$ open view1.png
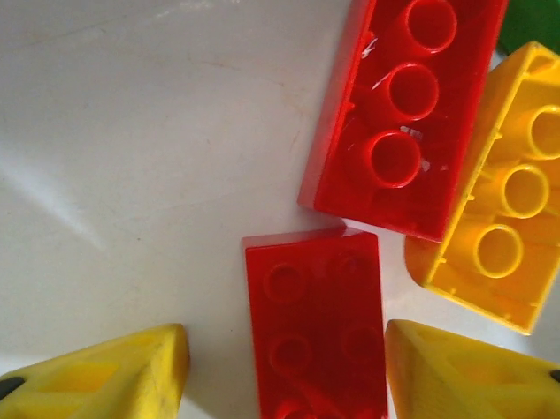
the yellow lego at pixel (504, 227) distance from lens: 0.082 m
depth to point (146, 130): 0.089 m
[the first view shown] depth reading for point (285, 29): 0.093 m
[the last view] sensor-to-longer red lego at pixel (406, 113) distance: 0.077 m
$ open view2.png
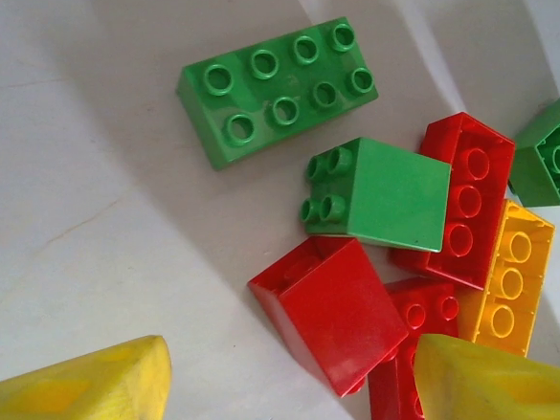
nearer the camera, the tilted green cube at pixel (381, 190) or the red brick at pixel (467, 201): The tilted green cube
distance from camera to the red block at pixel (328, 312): 0.111 m
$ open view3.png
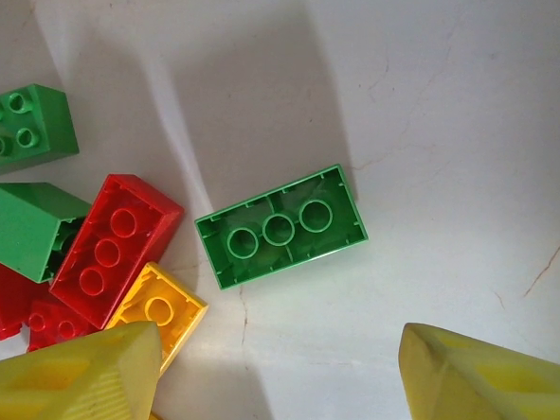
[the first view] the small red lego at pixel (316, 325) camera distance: 0.077 m
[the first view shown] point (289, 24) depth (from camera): 0.093 m
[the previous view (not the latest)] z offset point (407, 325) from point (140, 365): 0.054 m
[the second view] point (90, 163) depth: 0.119 m
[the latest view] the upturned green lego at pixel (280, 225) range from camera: 0.152 m
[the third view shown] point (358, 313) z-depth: 0.168 m
